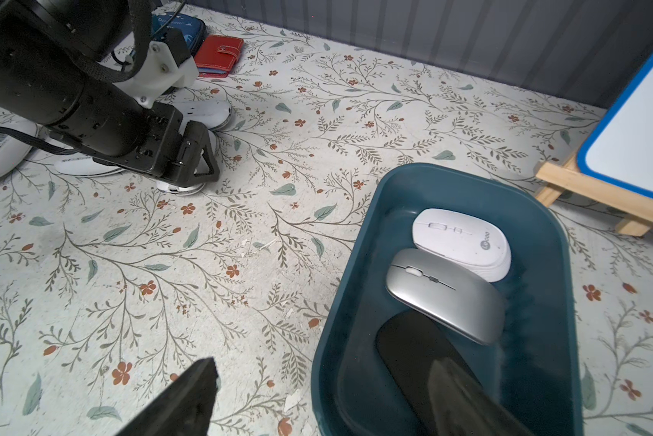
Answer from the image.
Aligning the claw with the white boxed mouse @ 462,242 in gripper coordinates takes 13.5 centimeters to the right and 4.1 centimeters down.
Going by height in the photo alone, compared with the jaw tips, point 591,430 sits lower.
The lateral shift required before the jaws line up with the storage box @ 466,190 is 14.2 centimeters to the right.
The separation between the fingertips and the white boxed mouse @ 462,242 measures 21.4 centimeters.
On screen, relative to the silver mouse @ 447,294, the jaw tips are lower.
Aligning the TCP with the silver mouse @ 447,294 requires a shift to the right.
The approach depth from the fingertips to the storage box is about 19.0 centimeters.
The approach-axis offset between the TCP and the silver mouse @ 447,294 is 12.3 centimeters.
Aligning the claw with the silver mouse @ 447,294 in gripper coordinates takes 10.9 centimeters to the right and 6.9 centimeters down.
